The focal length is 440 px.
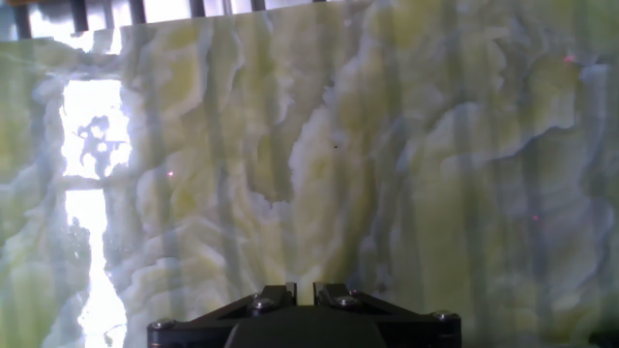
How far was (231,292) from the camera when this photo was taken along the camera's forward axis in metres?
0.294

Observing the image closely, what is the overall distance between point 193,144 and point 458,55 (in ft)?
0.594

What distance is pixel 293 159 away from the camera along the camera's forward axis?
28.7 cm

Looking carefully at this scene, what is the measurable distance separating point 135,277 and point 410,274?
0.607 feet

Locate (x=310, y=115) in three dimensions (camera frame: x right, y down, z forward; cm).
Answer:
(-0.1, -3.6, 28.5)

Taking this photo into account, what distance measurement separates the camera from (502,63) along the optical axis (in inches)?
10.90

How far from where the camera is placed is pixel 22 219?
301 millimetres

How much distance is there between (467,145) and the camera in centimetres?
28.1

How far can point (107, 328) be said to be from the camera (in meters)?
0.302

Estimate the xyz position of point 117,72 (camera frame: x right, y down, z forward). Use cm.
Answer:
(-12.9, -6.5, 29.1)

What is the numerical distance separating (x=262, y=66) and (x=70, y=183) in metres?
0.153

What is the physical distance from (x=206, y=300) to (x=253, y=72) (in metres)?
0.155

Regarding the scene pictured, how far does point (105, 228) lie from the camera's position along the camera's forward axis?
29.8cm

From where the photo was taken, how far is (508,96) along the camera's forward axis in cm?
27.8

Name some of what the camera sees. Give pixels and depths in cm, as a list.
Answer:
- green marbled tabletop [388, 174]: 28.5 cm
